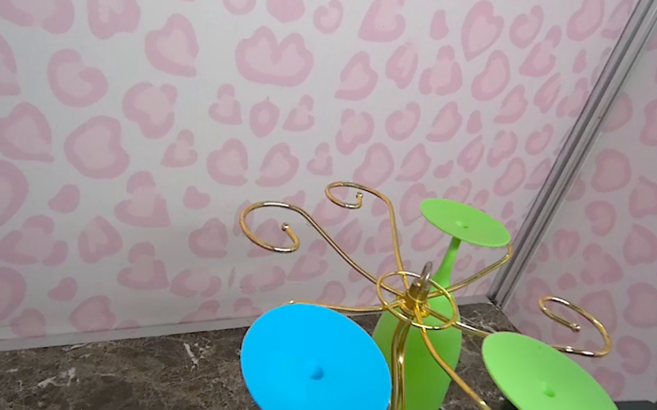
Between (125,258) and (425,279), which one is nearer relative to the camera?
(425,279)

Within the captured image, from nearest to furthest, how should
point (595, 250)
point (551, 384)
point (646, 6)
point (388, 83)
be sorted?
point (551, 384)
point (388, 83)
point (646, 6)
point (595, 250)

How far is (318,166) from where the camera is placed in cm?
71.3

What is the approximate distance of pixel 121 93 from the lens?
0.546 m

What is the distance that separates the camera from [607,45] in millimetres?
853

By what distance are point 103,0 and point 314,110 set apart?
0.278 m

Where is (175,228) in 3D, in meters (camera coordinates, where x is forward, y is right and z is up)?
(0.652, -0.207, -0.031)

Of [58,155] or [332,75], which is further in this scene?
[332,75]

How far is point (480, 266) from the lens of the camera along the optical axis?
1.004 m

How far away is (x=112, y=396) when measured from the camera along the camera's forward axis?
57.0cm

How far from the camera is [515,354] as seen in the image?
0.274m

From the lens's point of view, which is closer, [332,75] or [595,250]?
[332,75]

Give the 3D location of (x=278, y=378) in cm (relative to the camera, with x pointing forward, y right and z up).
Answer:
(22.7, -2.4, -7.7)

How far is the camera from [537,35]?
30.71 inches

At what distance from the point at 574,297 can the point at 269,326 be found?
2.794 ft

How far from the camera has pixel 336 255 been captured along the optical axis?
2.667 ft

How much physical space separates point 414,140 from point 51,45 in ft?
1.633

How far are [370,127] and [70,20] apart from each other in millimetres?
398

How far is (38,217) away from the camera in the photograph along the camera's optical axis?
56.3 centimetres

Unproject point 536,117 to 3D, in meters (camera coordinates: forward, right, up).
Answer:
(0.866, 0.353, 0.137)

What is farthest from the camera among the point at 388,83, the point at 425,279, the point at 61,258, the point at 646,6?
the point at 646,6

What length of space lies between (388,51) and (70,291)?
514mm

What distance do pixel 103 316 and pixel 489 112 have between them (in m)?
0.652
